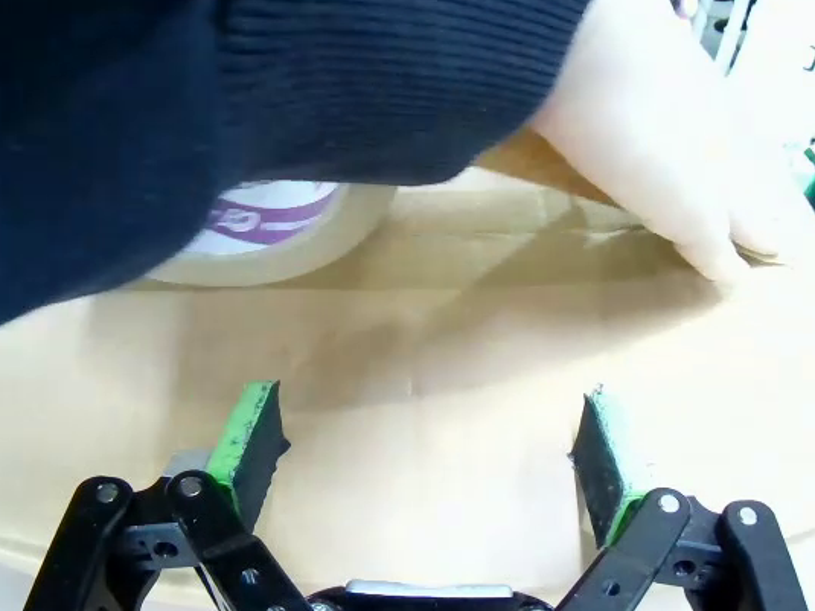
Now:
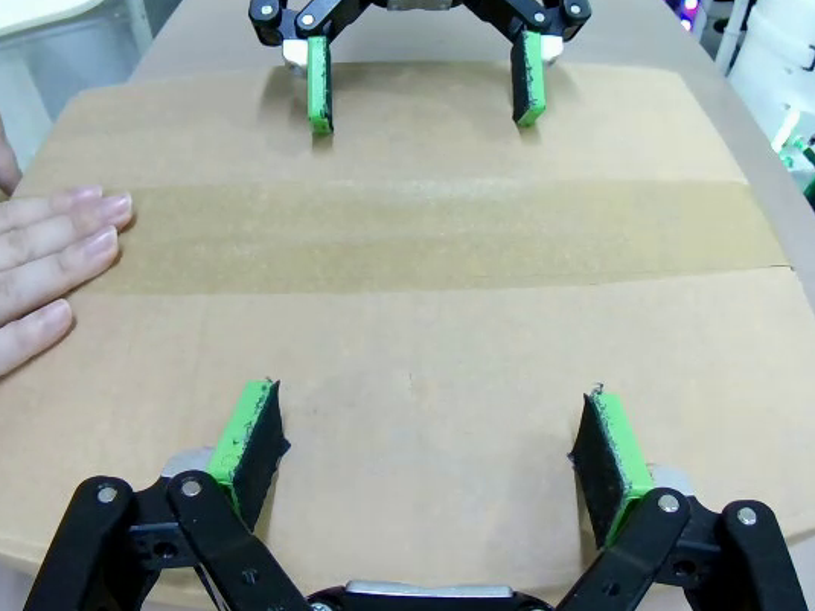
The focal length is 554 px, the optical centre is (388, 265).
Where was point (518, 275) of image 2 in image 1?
[520, 273]
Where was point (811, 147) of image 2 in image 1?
[811, 147]
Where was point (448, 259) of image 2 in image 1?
[449, 257]
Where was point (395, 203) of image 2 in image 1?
[396, 201]
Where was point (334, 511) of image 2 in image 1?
[334, 511]
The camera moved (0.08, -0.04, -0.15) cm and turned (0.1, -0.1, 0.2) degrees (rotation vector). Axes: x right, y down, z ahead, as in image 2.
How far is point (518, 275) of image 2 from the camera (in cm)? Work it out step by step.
In image 1: (520, 273)
Lens distortion: small
Corrected for the turn = (520, 273) rotated by (-0.1, 0.1, -0.2) degrees = (521, 274)
Disparity in x = 521 - 518 = 3 px, too small to triangulate
Depth by eye ≈ 18.6 cm
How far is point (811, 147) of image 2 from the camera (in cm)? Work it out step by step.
In image 1: (811, 147)
Lens distortion: too large to triangulate
Depth by eye ≈ 55.7 cm
